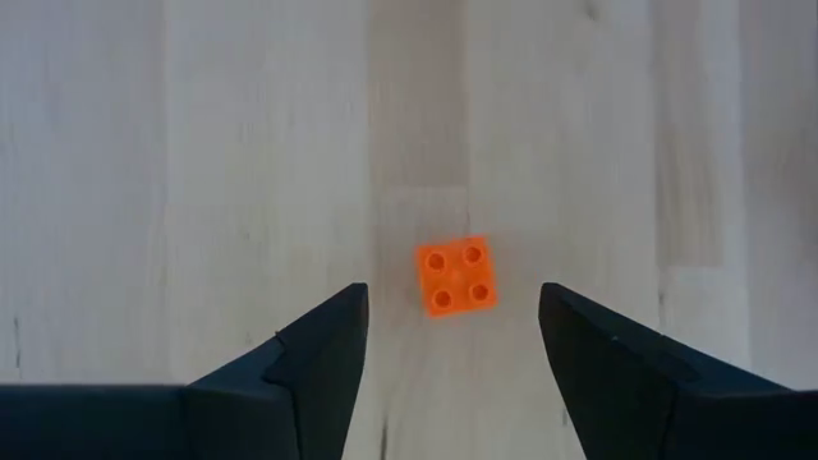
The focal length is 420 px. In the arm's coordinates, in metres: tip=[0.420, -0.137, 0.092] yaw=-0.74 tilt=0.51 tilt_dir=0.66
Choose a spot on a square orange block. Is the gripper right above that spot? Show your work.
Square orange block: pixel (456, 276)
Where the gripper would land: (421, 304)
Gap right in the picture: about 0.015 m
Gap up in the picture: about 0.012 m
Picture right, in the arm's axes = (cos(yaw), sin(yaw)) = (cos(-0.74), sin(-0.74)) = (0.738, -0.674)
Picture up, in the arm's axes = (-sin(yaw), cos(yaw)) = (0.674, 0.738)
Move = gap right * picture right + gap up * picture up = 0.015 * (0.738, -0.674) + 0.012 * (0.674, 0.738) = (0.019, -0.001) m
Target = tip + move = (0.420, -0.137) + (0.019, -0.001) = (0.439, -0.138) m
Length of the move = sqrt(0.019^2 + (-0.001)^2) = 0.019 m
Lined up (within 0.02 m)? 0.019 < 0.02, so yes
